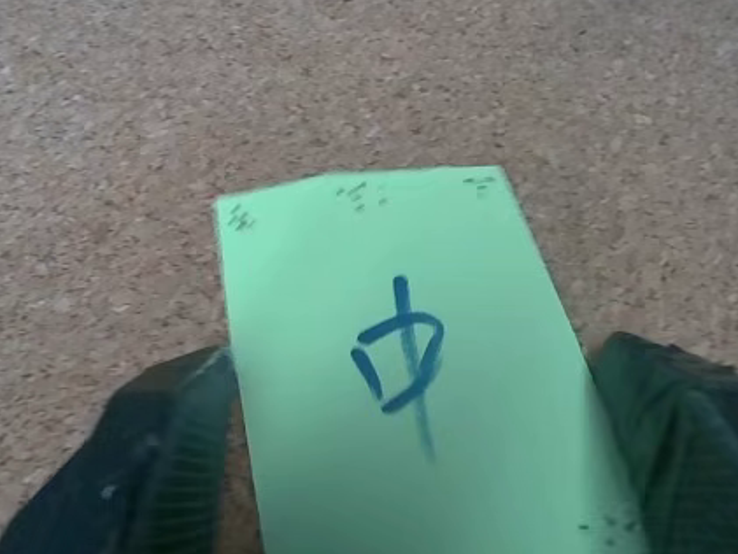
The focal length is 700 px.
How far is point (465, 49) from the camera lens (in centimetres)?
14.7

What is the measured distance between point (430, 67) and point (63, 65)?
7.7cm

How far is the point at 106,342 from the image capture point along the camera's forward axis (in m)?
0.108

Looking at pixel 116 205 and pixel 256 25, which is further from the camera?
pixel 256 25

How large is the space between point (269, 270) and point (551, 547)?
0.061 m

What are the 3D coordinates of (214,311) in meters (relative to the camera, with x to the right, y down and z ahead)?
(-0.025, 0.006, 0.111)

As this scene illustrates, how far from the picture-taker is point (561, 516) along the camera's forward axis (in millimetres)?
92

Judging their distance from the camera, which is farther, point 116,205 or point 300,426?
point 116,205

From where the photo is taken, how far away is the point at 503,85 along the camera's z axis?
141 mm

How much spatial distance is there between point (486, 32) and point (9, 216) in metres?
0.102

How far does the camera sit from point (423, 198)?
124mm

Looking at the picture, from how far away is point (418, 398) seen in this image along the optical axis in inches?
3.98

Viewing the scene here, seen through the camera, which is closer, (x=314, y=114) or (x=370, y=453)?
(x=370, y=453)

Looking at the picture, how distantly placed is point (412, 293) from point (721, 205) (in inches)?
2.30

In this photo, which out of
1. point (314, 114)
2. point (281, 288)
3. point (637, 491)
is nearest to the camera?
point (637, 491)

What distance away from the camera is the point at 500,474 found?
95 millimetres

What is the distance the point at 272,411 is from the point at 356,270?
0.091 feet

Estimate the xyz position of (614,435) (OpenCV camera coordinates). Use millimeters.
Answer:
(35, 23, 98)

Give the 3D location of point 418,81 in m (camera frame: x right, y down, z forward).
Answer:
(0.010, -0.040, 0.142)

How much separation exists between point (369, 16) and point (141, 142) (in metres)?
0.058

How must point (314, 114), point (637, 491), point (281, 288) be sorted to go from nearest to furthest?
point (637, 491), point (281, 288), point (314, 114)

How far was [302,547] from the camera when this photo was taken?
90 mm

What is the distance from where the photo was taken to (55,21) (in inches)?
6.07
